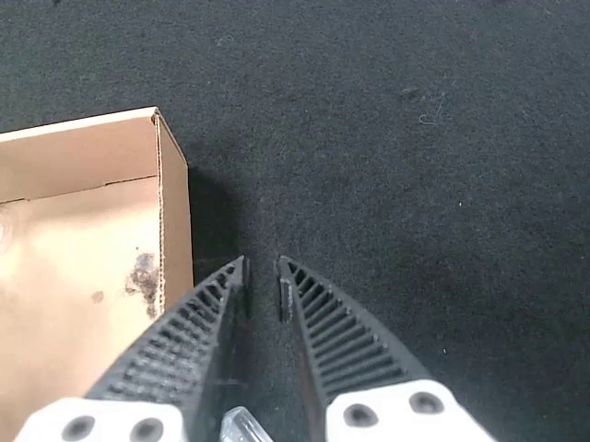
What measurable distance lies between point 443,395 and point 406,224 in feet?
0.490

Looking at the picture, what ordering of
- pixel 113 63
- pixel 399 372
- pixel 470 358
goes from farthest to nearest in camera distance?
pixel 113 63 > pixel 470 358 > pixel 399 372

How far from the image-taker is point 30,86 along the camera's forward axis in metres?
0.306

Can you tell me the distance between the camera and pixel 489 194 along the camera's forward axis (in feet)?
0.737

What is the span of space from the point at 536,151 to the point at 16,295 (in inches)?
11.81

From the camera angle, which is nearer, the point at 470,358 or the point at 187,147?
the point at 470,358

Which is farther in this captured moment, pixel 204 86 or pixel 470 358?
pixel 204 86

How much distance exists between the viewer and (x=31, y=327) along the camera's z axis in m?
0.224

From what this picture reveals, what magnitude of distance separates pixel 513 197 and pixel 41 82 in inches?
12.70

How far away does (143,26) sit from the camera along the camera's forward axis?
32.1cm

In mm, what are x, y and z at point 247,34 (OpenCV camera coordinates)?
(-31, -133, 304)

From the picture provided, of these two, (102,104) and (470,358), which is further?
(102,104)

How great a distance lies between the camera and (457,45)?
27.5cm

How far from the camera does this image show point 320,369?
0.090 metres

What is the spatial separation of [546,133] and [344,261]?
0.138 metres

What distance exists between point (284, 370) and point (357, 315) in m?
0.108

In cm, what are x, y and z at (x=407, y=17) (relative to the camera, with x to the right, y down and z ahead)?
(8.2, -13.9, 29.2)

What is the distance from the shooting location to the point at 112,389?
83 mm

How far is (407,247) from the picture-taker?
0.217 m

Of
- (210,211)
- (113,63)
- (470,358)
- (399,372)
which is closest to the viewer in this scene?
(399,372)

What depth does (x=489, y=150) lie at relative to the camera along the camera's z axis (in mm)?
237

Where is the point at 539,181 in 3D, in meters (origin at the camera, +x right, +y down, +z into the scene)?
(0.134, -0.019, 0.225)

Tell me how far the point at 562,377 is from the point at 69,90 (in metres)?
0.339
